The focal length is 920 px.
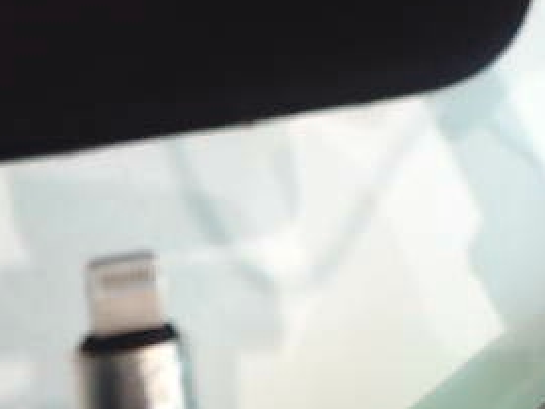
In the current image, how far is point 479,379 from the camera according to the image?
354mm

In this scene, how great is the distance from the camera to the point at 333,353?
31.2 centimetres

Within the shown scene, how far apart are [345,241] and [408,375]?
0.05 metres

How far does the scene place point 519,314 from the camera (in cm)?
37.6

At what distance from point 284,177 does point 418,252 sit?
6.7 cm

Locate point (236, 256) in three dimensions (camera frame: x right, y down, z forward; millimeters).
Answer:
(-12, 17, 295)

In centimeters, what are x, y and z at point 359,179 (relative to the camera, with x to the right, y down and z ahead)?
(3.2, -0.9, 33.6)

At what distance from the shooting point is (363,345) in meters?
0.32

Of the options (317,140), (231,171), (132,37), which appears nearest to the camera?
(132,37)

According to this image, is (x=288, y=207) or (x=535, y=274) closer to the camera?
(x=288, y=207)

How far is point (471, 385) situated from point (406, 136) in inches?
3.88

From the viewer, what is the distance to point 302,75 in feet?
0.26

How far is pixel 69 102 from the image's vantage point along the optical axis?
70 millimetres

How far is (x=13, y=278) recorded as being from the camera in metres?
0.25

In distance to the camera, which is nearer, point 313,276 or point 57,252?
point 57,252

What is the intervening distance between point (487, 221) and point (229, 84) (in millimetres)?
314

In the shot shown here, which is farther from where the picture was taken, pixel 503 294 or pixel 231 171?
pixel 503 294

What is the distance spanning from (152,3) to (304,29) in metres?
0.01

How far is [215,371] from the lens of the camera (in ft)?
0.92

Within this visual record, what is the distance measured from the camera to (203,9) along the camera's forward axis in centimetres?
7.3

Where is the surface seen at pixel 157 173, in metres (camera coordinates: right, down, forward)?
(-0.036, -0.010, 0.282)

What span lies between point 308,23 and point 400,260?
0.27m

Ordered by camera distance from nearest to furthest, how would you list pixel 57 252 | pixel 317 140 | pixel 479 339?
pixel 57 252, pixel 317 140, pixel 479 339
